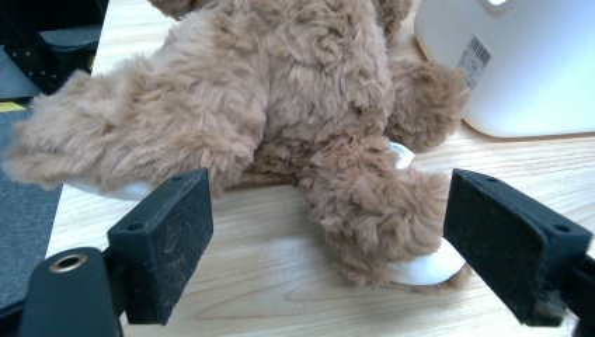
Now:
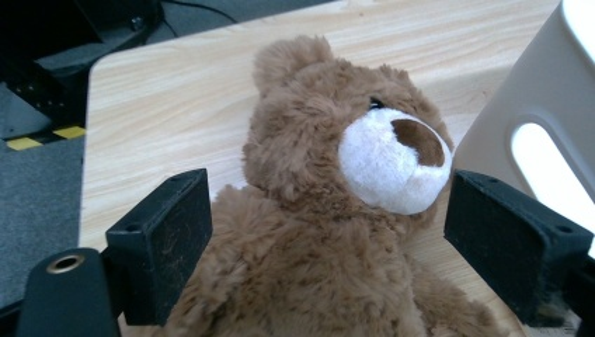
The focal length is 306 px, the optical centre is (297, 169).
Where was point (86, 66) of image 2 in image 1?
[85, 46]
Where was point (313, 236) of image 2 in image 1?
out of view
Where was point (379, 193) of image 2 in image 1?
out of view
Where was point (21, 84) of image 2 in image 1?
[19, 49]
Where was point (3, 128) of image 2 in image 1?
out of view
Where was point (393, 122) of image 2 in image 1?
out of view
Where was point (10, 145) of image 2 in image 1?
out of view
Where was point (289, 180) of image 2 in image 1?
out of view
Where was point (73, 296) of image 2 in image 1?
on the gripper
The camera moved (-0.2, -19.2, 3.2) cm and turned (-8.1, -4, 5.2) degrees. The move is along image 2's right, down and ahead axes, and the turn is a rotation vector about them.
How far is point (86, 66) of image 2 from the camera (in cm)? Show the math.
Match in image 1: (85, 46)
Lens distortion: small
Corrected for the turn = (85, 46) rotated by (8.1, 4, -5.2) degrees = (91, 20)
Disparity in y = 20 − 66 = -46 px
Pixels from centre = 20 − 169 = -149 px
Depth = (focal length × move down − pixels from centre × move ahead) / disparity = (306 × (-19.2) − (-149) × 3.2) / (-46) = (-5875.2 − (-476.8)) / (-46) = -5398.4 / (-46) = 117.4 cm
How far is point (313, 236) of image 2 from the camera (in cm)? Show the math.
Match in image 1: out of view, so can't triangulate
Depth by eye ≈ 14.0 cm
